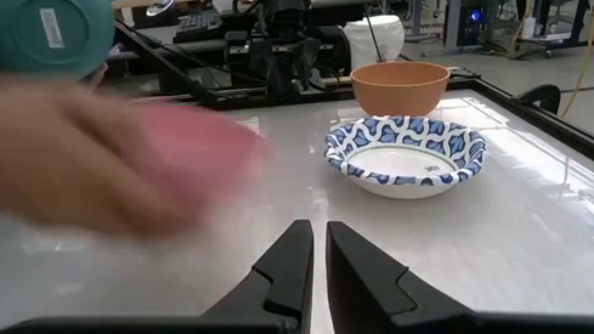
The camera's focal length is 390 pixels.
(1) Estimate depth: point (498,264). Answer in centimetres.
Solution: 35.6 centimetres
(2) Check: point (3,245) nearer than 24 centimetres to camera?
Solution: no
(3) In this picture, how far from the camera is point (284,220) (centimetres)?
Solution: 43.3 centimetres
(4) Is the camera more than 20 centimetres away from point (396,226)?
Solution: yes
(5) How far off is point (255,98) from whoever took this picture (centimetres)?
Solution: 80.4 centimetres
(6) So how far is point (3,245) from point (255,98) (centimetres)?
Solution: 50.7 centimetres
